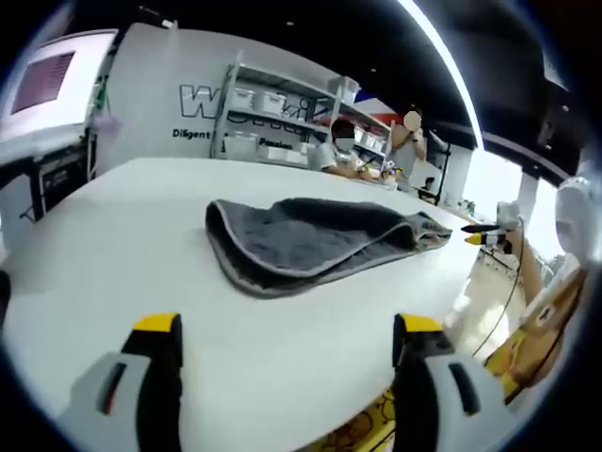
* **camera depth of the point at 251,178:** 662 mm
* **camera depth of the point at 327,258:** 217 mm
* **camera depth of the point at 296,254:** 209 mm
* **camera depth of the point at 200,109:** 2069 mm
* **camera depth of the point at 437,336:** 69 mm
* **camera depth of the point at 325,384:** 93 mm
